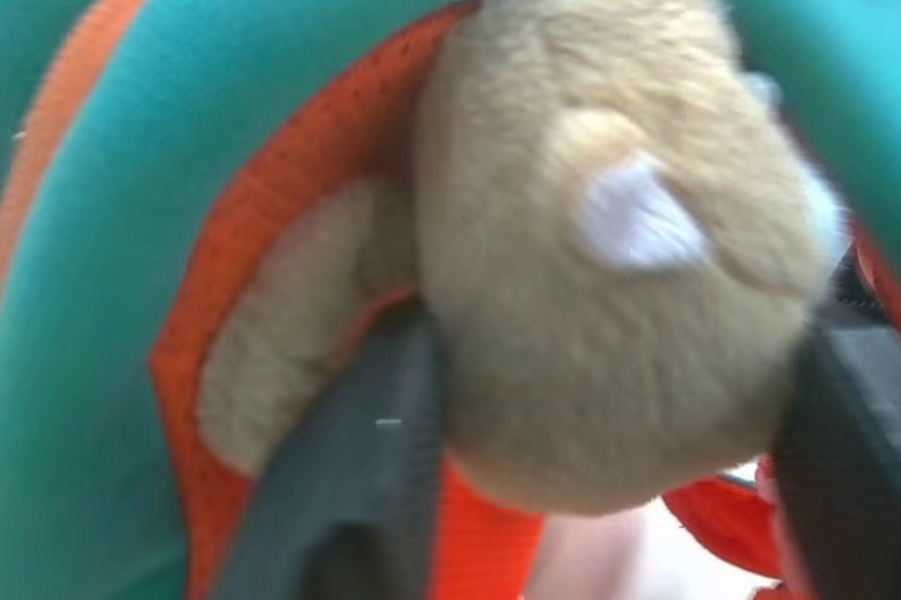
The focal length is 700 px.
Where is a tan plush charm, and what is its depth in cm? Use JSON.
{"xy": [629, 236], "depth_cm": 7.6}
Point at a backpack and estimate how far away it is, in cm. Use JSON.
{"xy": [194, 44], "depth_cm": 6.9}
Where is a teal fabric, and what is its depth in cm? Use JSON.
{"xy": [827, 13], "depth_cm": 8.5}
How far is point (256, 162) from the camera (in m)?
0.08
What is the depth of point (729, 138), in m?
0.08
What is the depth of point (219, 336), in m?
0.08
